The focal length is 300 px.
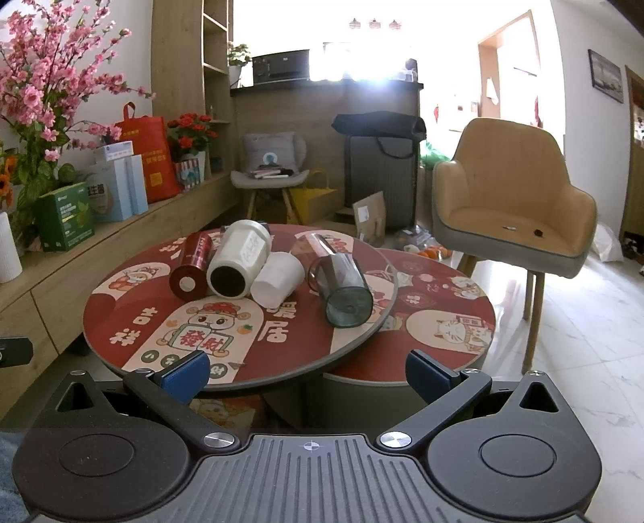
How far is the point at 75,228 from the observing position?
0.726 meters

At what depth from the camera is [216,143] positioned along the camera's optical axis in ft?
6.229

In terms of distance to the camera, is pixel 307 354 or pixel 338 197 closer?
pixel 307 354

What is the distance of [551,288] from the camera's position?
126.6 centimetres

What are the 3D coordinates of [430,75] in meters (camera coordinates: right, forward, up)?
(1.554, 2.994, 2.676)

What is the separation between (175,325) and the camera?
1.271 ft

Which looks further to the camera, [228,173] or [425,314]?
[228,173]

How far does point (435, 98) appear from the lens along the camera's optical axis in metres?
3.164

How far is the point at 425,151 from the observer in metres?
1.842

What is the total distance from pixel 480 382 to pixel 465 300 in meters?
0.523

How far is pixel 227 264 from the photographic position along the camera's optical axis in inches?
16.38

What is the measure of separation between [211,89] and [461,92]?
3224 millimetres

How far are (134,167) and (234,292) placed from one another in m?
0.874

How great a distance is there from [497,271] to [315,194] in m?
1.206

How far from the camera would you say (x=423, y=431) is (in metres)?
0.059

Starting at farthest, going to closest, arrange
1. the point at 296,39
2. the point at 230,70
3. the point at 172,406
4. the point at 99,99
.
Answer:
the point at 296,39 → the point at 230,70 → the point at 99,99 → the point at 172,406

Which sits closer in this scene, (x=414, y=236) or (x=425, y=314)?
(x=425, y=314)

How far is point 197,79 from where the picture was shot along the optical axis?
1378 mm

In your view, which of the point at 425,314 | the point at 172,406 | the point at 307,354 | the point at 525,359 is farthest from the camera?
the point at 525,359

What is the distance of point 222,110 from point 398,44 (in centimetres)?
234.0

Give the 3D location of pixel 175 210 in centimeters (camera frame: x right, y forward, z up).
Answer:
(-63.7, 128.9, 33.4)

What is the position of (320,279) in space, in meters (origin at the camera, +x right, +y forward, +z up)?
(0.013, 0.409, 0.002)

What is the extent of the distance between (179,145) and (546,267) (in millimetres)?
1642
